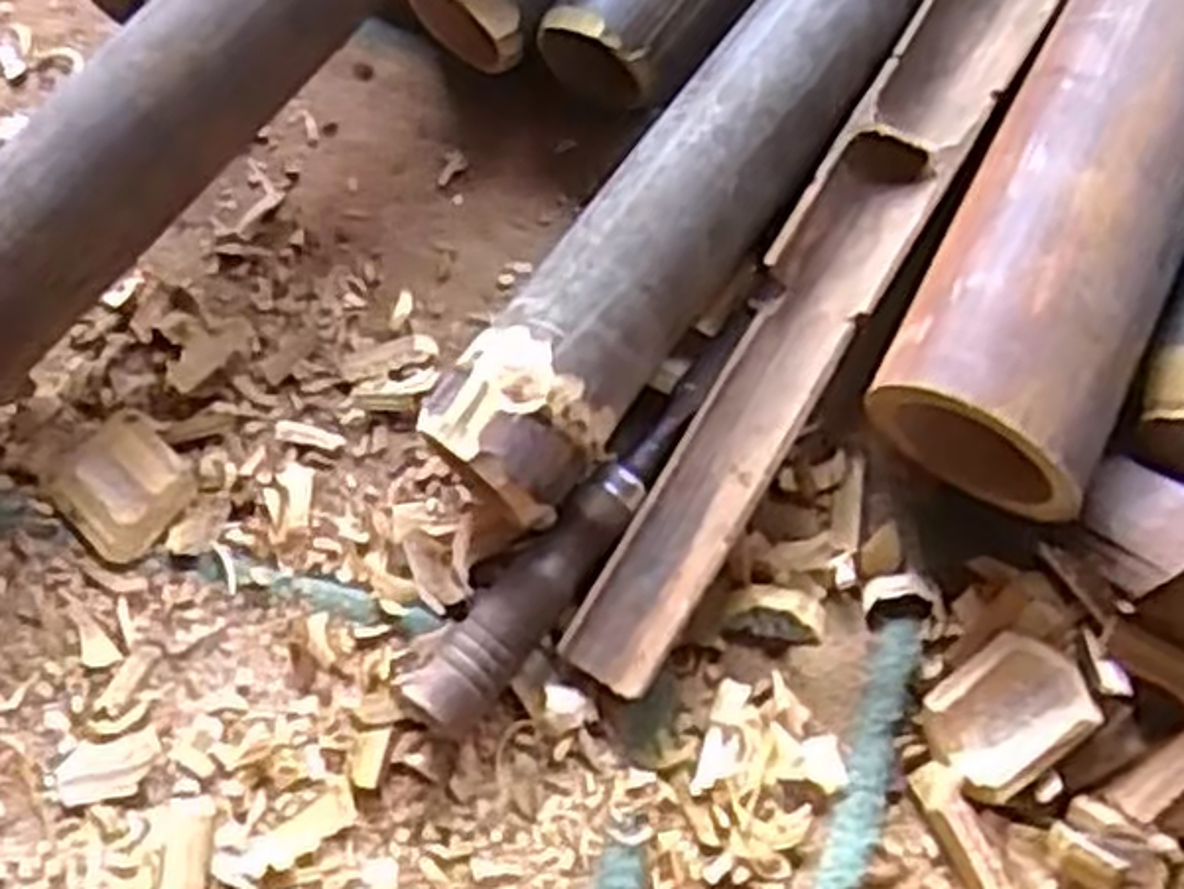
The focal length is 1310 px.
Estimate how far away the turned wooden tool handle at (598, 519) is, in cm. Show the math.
Edges: (761, 296), (402, 707)
Real size ≈ 20.1 cm
Size in the image = √((761 - 402)² + (707 - 296)²) = 546 px
Depth = focal length · real size / size in the image = 1310 · 20.1 / 546 = 48.2 cm
